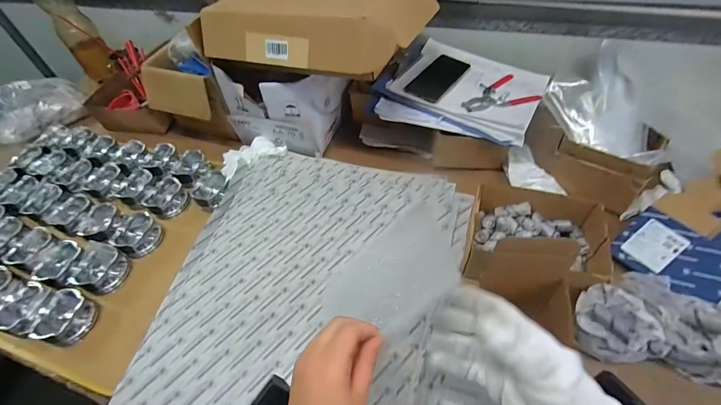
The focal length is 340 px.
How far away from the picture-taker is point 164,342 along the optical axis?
542 millimetres

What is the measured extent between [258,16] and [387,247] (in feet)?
1.576

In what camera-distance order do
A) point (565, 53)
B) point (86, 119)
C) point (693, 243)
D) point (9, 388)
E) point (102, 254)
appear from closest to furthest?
point (693, 243) < point (102, 254) < point (565, 53) < point (86, 119) < point (9, 388)

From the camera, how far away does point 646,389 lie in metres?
0.460

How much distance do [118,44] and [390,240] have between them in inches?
45.49

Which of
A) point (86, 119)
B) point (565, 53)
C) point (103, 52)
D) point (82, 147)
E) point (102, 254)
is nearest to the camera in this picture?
point (102, 254)

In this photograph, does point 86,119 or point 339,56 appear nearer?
point 339,56

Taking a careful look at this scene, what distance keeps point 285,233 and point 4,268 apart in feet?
1.729

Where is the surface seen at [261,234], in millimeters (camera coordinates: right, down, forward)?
(-196, 63, 663)

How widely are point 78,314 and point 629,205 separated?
3.220 ft

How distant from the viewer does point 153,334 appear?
0.550 metres

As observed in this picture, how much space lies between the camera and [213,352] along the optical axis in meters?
0.526

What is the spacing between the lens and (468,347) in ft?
1.059

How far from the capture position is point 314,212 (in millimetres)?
686

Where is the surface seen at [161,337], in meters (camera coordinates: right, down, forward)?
(-0.326, 0.220, 0.546)

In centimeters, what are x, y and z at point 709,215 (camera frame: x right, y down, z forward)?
(58.6, 2.1, 57.0)

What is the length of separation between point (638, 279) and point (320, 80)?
2.055ft

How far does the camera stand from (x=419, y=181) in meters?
0.725

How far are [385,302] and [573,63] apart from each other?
0.638 metres

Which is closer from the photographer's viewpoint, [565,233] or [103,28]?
[565,233]

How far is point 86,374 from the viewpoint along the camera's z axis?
1.836 feet

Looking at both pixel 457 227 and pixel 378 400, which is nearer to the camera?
pixel 378 400

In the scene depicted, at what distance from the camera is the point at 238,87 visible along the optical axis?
27.11 inches
